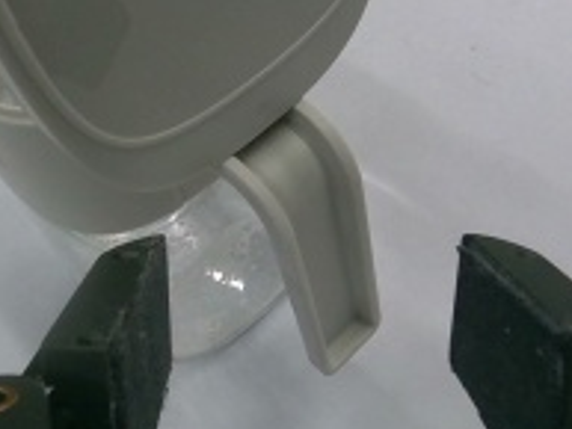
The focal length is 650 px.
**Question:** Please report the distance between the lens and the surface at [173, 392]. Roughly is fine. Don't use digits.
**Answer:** Nineteen centimetres

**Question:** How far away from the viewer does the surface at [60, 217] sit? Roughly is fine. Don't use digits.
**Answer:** Fifteen centimetres

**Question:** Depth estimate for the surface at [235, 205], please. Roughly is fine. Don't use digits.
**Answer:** Twenty-four centimetres

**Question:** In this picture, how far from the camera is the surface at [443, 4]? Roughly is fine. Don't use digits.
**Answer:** Twenty-nine centimetres

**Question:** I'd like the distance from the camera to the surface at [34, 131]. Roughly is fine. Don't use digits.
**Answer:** Twelve centimetres

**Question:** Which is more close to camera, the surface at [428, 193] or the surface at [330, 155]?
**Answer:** The surface at [330, 155]

